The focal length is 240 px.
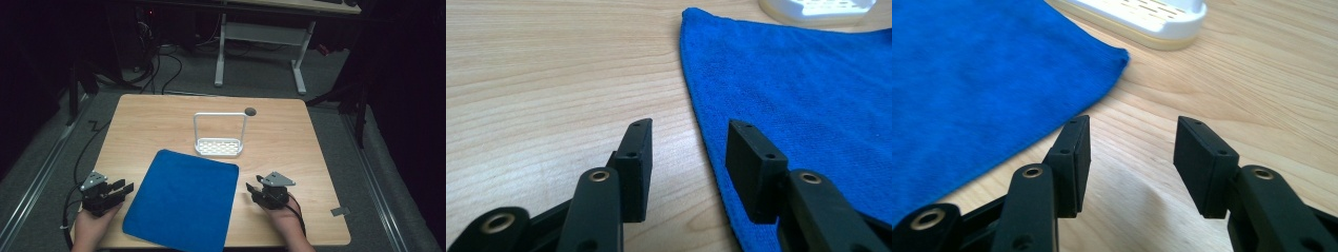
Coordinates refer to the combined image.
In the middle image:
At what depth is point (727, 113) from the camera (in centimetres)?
17.7

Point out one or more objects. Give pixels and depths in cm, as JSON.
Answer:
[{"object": "blue cloth", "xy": [805, 87], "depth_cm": 21.4}]

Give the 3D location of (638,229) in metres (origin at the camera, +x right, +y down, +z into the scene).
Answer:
(-0.015, 0.053, 0.120)

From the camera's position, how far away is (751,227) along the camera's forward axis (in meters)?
0.130

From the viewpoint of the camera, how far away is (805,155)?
17.1 cm

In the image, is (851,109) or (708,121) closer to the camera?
(708,121)

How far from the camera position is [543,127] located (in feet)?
0.455

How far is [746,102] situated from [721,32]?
0.282 ft

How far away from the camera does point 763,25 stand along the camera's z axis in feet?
0.842

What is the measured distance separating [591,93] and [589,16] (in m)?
0.090

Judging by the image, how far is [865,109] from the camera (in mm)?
213

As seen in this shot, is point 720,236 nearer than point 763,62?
Yes

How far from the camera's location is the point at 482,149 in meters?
0.124

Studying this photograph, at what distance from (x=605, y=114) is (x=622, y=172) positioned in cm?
8.7

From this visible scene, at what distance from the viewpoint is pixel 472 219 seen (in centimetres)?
10.6

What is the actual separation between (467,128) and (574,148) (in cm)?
5.8

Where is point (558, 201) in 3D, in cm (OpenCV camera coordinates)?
(-5.6, 3.8, 11.8)

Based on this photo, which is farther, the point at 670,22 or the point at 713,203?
the point at 670,22
